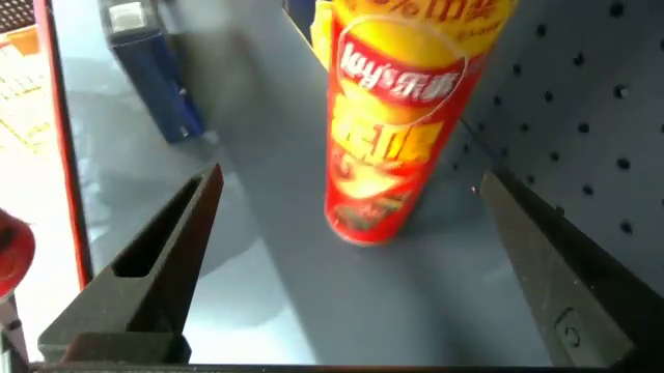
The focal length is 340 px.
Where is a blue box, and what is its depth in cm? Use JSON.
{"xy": [155, 83], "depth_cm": 25.2}
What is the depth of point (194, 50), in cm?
39.3
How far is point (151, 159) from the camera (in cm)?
31.2
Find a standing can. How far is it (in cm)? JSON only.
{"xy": [400, 135], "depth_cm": 15.3}
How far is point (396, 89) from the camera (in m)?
0.131
